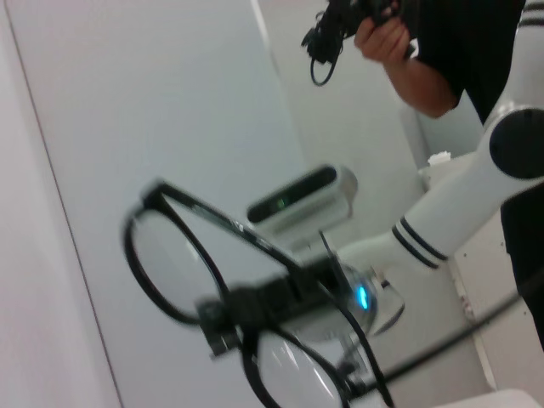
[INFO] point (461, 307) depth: 193.0 centimeters.
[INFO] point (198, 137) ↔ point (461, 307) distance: 148.3 centimeters.
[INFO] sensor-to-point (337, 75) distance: 189.1 centimeters.
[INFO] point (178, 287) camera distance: 75.5 centimeters.
